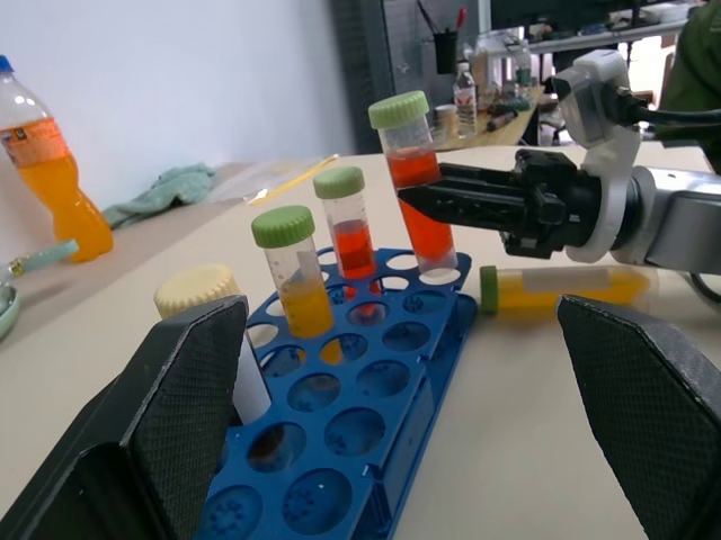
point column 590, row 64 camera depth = 0.219 meters
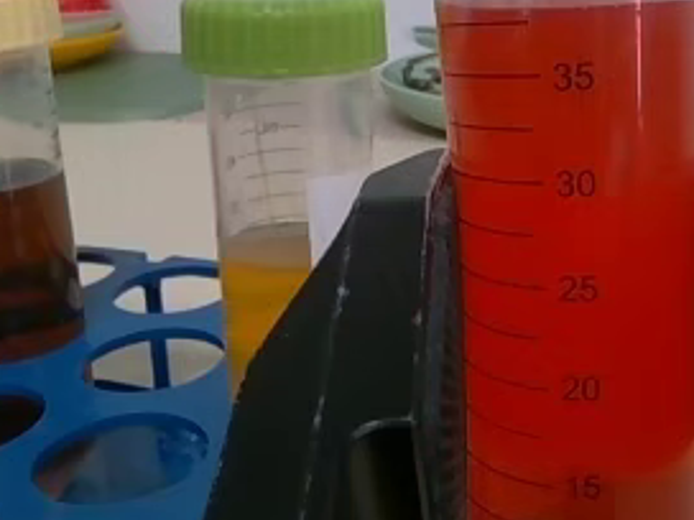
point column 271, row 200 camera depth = 0.166 meters
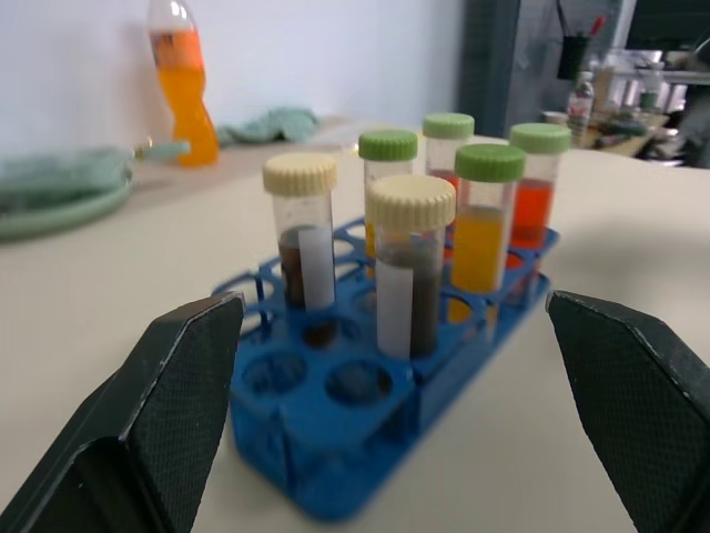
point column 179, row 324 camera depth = 0.074 meters
